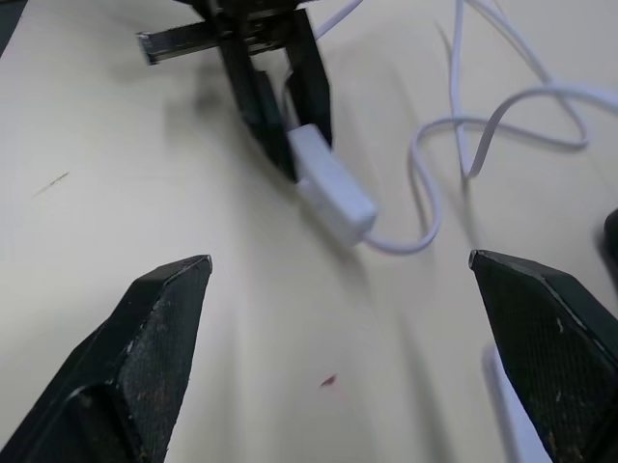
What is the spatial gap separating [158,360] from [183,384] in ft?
0.051

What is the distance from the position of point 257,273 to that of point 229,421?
0.064m

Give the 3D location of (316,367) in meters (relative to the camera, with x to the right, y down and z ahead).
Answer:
(0.005, 0.060, 0.167)

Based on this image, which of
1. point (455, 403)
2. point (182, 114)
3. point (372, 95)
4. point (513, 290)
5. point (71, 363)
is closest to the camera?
point (71, 363)

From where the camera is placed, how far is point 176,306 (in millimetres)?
78

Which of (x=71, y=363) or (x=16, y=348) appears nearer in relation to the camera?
(x=71, y=363)

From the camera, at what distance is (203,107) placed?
8.85 inches

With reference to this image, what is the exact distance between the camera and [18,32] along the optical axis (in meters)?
0.224

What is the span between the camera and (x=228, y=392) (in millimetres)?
154

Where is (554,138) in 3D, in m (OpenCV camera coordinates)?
(0.193, -0.072, 0.290)

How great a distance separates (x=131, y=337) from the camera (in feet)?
0.204

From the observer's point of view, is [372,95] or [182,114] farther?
[372,95]

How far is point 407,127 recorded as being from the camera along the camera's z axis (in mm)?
259

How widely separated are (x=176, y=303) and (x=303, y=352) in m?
0.102

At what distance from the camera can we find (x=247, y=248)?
0.187 metres

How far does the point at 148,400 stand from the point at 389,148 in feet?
0.706

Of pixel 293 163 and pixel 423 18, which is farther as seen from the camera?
pixel 423 18

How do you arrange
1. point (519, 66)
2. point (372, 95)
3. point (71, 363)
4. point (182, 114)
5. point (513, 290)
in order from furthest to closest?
point (519, 66)
point (372, 95)
point (182, 114)
point (513, 290)
point (71, 363)

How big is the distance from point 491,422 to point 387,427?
0.171ft

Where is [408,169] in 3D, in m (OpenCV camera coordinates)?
(0.066, -0.039, 0.240)

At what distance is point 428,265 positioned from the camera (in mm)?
207

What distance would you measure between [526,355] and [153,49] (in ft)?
0.619

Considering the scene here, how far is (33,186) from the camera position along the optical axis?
0.180 m
